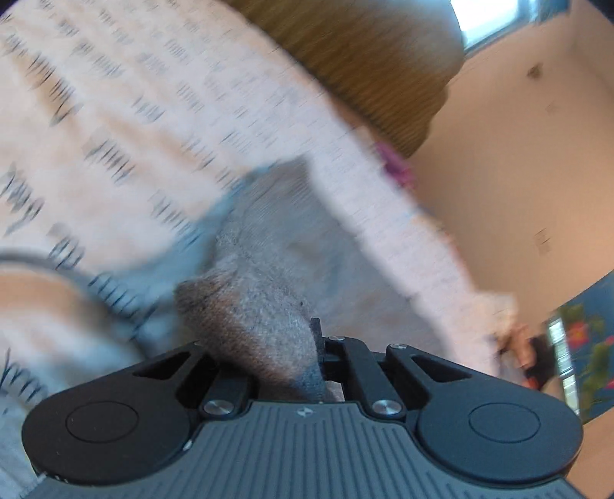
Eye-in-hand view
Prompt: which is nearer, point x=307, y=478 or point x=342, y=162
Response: point x=307, y=478

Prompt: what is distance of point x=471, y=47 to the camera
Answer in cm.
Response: 112.8 centimeters

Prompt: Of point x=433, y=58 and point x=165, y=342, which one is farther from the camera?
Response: point x=433, y=58

